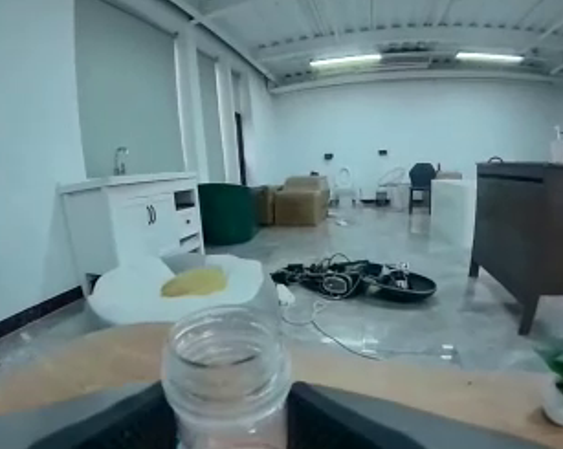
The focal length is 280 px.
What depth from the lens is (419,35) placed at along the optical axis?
3631 millimetres

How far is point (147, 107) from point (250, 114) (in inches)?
95.28

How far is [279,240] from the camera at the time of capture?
9.710 ft

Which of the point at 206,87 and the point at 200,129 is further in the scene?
the point at 206,87

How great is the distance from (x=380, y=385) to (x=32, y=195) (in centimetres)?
189.5

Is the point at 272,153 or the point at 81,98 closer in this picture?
the point at 81,98

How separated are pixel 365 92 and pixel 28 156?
5297 millimetres

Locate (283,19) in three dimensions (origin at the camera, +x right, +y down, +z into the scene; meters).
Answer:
(0.106, -2.840, 3.414)

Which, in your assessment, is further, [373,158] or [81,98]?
[373,158]

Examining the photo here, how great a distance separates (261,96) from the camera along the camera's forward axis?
507.6cm

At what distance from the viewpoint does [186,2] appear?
8.092 ft

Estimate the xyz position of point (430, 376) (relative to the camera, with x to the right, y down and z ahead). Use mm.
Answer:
(202, 194, 319)

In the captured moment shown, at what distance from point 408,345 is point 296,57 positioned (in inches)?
190.01

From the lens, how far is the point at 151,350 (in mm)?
379

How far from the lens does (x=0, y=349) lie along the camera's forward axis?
2.942ft

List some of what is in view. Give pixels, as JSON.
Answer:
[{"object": "bottle", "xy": [230, 446]}]

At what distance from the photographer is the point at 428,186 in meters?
4.264

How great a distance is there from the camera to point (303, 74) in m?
5.237
